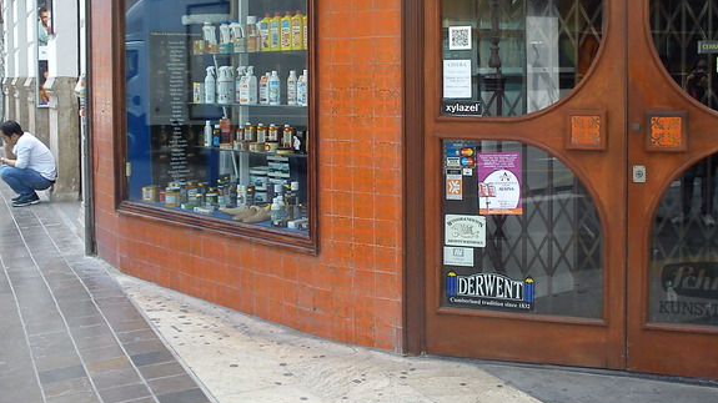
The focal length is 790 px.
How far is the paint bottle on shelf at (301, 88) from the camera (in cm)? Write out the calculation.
Opposite edges: (303, 70), (303, 106)
True span: about 26.0 cm
Apparent span = 106 - 70 = 36 px
Distance = focal length * true span / apparent span = 790 * 26.0 / 36 = 570.6 cm
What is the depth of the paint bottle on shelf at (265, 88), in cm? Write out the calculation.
Opposite edges: (266, 72), (265, 104)
True span: about 25.0 cm
Apparent span = sqrt((266 - 265)^2 + (104 - 72)^2) = 32 px
Distance = focal length * true span / apparent span = 790 * 25.0 / 32 = 617.2 cm
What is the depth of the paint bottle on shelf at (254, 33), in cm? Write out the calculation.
Opposite edges: (251, 15), (253, 51)
True span: about 28.7 cm
Apparent span = sqrt((253 - 251)^2 + (51 - 15)^2) = 36 px
Distance = focal length * true span / apparent span = 790 * 28.7 / 36 = 629.8 cm
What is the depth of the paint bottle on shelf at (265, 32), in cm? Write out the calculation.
Opposite edges: (266, 13), (264, 51)
True span: about 28.9 cm
Apparent span = sqrt((266 - 264)^2 + (51 - 13)^2) = 38 px
Distance = focal length * true span / apparent span = 790 * 28.9 / 38 = 600.8 cm
